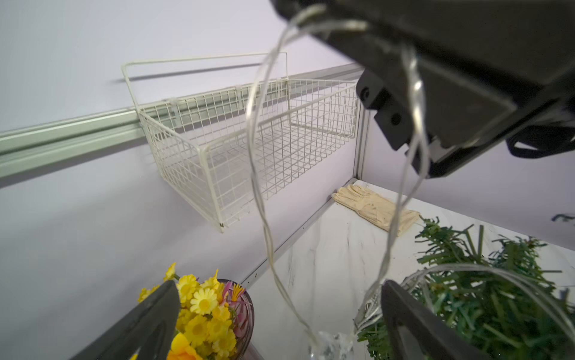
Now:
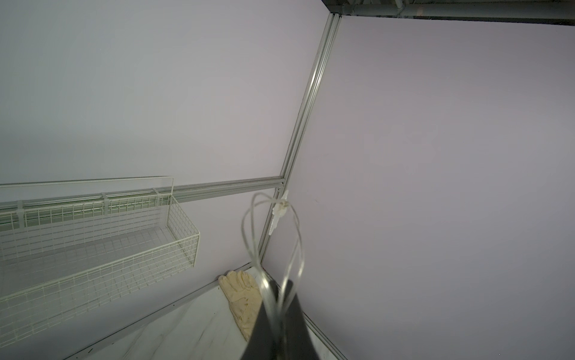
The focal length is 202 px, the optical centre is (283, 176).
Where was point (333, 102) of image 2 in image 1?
out of view
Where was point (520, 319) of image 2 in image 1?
out of view
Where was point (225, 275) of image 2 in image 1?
[337, 192]
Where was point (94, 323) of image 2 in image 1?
[251, 249]
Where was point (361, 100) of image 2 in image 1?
out of view
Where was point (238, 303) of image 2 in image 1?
[365, 209]
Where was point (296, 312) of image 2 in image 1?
on the gripper
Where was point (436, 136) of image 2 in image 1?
out of view
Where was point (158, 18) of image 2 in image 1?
out of view
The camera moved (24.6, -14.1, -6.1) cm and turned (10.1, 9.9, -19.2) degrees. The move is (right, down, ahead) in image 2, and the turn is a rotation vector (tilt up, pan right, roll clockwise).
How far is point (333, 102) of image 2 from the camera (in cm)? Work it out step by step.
Same point in image 1: out of view, so can't triangulate
Depth by eye ≈ 67.5 cm
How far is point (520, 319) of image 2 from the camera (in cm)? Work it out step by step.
Same point in image 1: out of view, so can't triangulate
Depth by eye ≈ 44.1 cm
